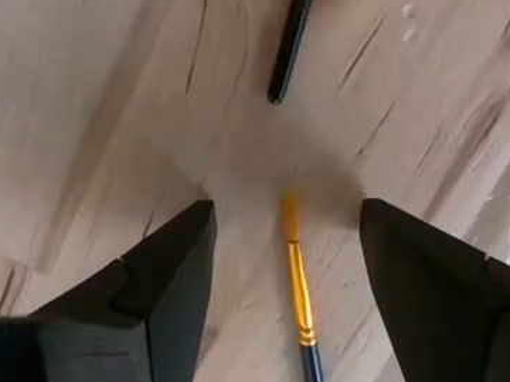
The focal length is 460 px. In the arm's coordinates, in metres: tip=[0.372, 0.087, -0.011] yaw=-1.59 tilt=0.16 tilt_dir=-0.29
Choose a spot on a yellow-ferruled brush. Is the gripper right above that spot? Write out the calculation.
Yellow-ferruled brush: at (295, 290)
Where the gripper would land: (295, 215)
Error right in the image ≈ 0.000 m
Error up in the image ≈ -0.019 m
Image right, in the arm's axes = (cos(yaw), sin(yaw)) = (cos(-1.59), sin(-1.59)) = (-0.019, -1.000)
Image up, in the arm's axes = (-sin(yaw), cos(yaw)) = (1.000, -0.019)
Move = error right * image right + error up * image up = 0.000 * (-0.019, -1.000) + (-0.019) * (1.000, -0.019) = (-0.019, 0.000) m
Goal = tip + move = (0.372, 0.087) + (-0.019, 0.000) = (0.353, 0.087) m
Length of the move = sqrt((-0.019)^2 + 0.000^2) = 0.019 m
Lined up (within 0.02 m)? 0.019 < 0.02, so yes
